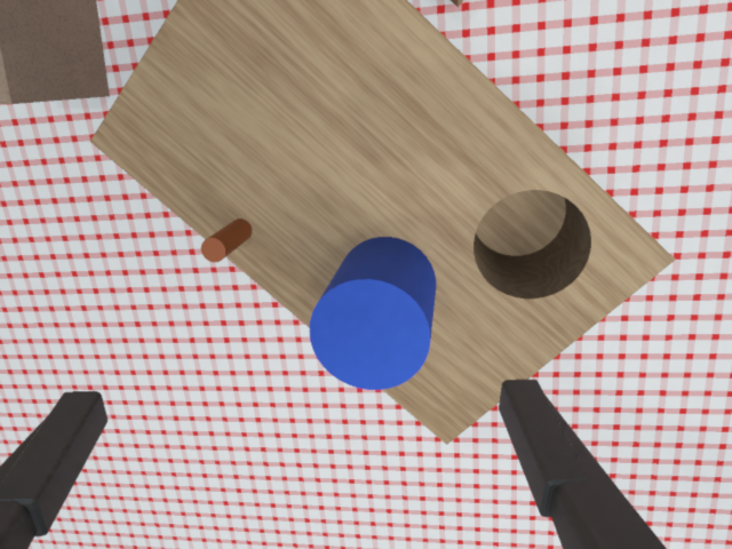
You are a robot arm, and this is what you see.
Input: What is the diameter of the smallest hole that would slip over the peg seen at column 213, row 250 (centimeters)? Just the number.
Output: 0.8
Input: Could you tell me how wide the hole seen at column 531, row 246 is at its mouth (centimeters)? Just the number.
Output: 3.8
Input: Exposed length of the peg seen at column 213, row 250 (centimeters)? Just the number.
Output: 2.5
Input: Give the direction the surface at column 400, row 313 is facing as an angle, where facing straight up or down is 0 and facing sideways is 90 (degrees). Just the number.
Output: 0
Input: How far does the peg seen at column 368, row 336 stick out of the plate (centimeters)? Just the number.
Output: 4.2
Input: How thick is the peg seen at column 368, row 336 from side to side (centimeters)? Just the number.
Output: 3.5
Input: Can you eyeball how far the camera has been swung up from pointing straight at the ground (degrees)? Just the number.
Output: 22
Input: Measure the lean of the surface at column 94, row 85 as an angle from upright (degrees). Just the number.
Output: 0
